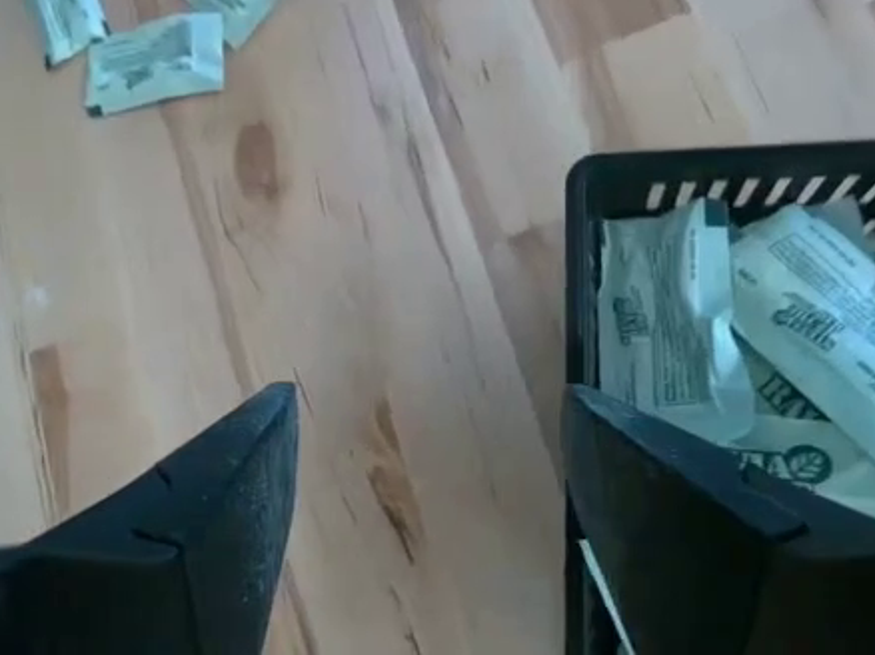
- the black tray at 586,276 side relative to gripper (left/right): Right
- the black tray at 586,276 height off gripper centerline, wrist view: Up by 0.006 m
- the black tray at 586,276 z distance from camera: 0.155 m
